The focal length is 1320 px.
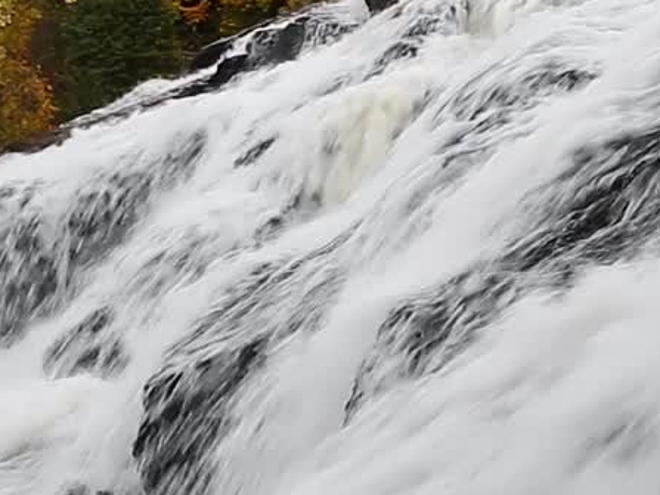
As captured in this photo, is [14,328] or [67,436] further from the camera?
[14,328]

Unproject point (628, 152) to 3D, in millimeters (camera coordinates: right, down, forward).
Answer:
(1017, -325, 4437)

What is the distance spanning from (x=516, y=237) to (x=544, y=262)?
0.80 feet

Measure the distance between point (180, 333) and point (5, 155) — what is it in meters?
5.86

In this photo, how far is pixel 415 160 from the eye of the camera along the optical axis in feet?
19.5

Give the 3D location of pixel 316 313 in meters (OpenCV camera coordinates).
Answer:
(-0.04, 0.24, 4.91)

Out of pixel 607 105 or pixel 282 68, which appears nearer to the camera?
pixel 607 105

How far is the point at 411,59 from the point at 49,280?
2577mm

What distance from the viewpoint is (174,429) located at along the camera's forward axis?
458 centimetres

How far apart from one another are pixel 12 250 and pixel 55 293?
1.93 ft

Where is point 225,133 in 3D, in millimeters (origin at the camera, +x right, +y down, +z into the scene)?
(-615, -688, 8195)

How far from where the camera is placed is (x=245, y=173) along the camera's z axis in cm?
742

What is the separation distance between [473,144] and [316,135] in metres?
1.67

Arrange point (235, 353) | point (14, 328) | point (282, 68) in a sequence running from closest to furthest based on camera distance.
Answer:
point (235, 353) < point (14, 328) < point (282, 68)

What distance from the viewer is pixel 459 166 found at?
17.9 ft

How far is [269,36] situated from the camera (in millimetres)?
11150

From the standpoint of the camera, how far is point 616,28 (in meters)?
6.41

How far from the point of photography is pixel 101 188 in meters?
8.02

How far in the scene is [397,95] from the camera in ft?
23.3

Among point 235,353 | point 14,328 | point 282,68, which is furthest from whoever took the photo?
point 282,68

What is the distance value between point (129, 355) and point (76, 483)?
1268 mm

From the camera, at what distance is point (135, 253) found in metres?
7.01
